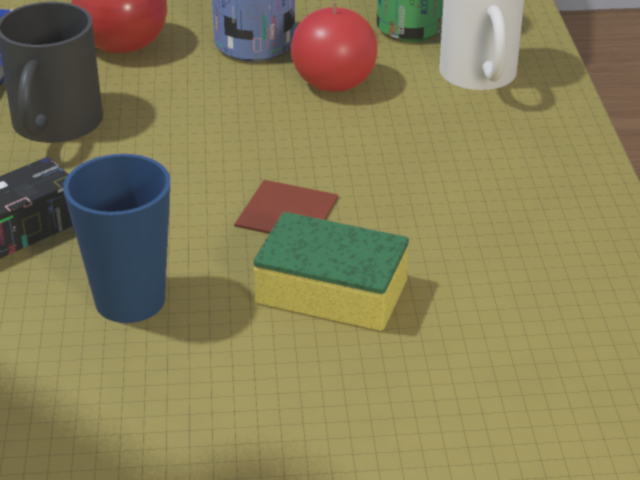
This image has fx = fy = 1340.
Q1. How much depth separates the sponge at pixel (331, 270) from pixel (381, 137) (centimetres)?
A1. Pixel (381, 137) is 19.6 centimetres farther back.

Q2. Of pixel (411, 13) and the tile at pixel (281, 201), which is a longer way from the camera?
A2. pixel (411, 13)

Q3. Pixel (147, 267) closer than pixel (230, 26)?
A3. yes

Q4. Please report the distance between the lens and the mug at pixel (480, 42). Report lengths in centimetres.
A4. About 110.2 centimetres from the camera.

Q5. What's the as-the-crow-flies distance from the sponge at pixel (331, 270) to pixel (38, 130) (centimetres)?
A5. The distance is about 29.0 centimetres.

